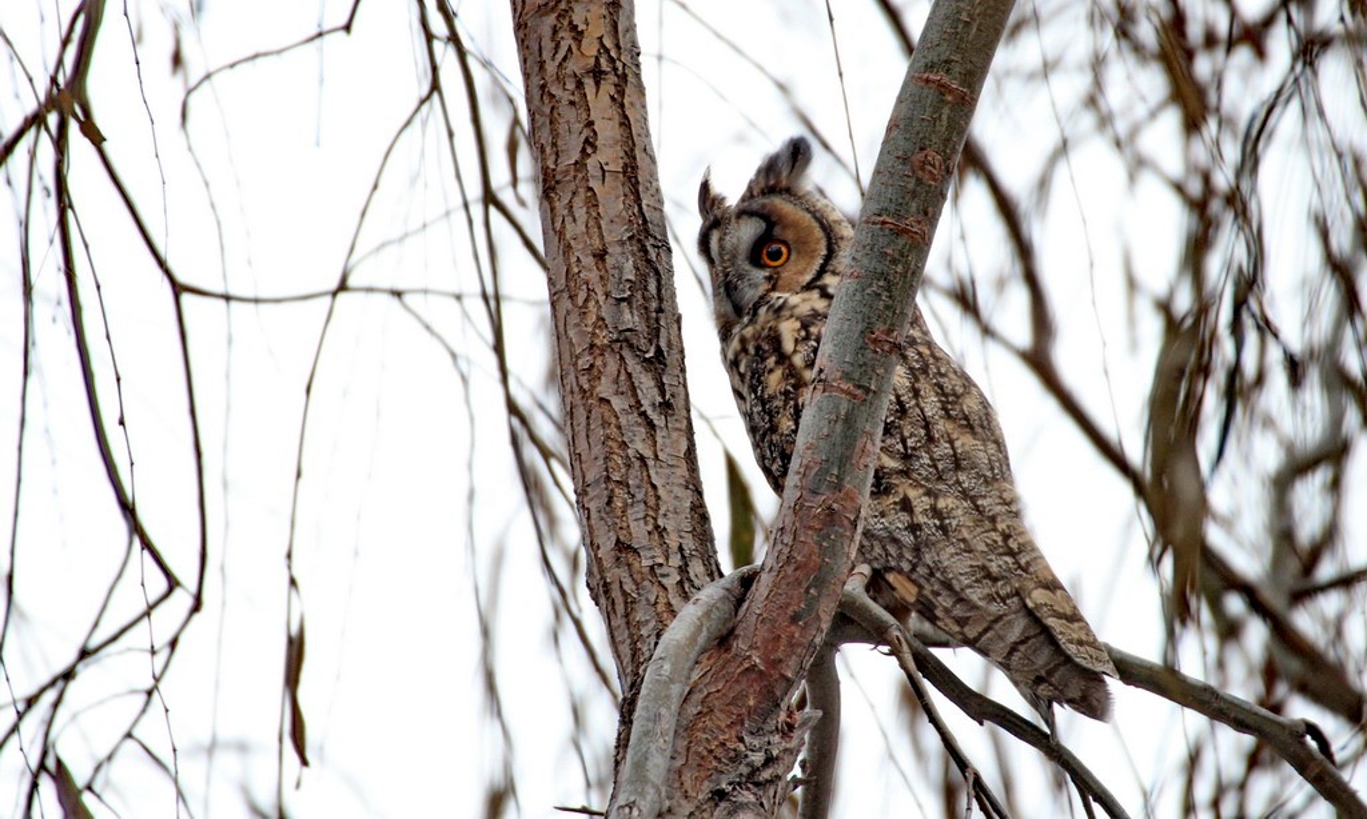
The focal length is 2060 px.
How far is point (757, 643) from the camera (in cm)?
80.3
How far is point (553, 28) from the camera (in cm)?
92.4
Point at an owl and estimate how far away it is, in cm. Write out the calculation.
Location: (924, 446)
Edges: (706, 179), (1088, 715)
Apparent span = √((1088 - 706)² + (715 - 179)²) = 658 px
True span ≈ 37.2 cm
Distance = focal length · true span / apparent span = 2060 · 37.2 / 658 = 116.5 cm
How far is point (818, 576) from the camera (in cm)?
79.8
